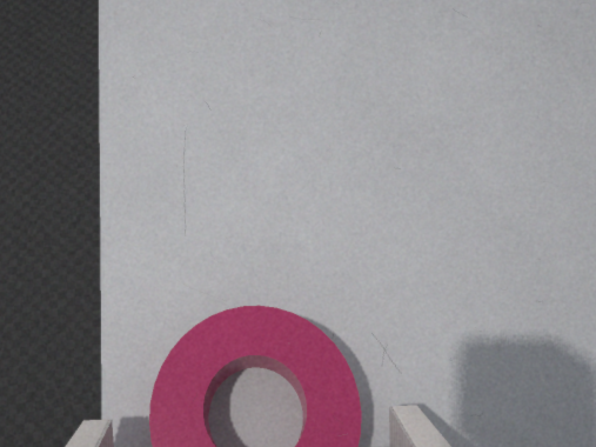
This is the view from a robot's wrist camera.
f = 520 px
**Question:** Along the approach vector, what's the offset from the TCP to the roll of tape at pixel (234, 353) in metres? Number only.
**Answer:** 0.010

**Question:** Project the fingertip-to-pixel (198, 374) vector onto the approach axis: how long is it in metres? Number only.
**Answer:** 0.007

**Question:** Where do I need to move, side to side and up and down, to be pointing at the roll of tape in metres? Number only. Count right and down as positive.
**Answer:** -0.005, -0.022

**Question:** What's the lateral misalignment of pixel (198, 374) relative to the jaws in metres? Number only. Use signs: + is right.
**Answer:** -0.017

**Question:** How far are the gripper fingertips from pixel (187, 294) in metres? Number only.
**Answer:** 0.058

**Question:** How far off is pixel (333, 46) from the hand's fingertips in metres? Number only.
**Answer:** 0.184

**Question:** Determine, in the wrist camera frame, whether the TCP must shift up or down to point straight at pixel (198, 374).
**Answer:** up

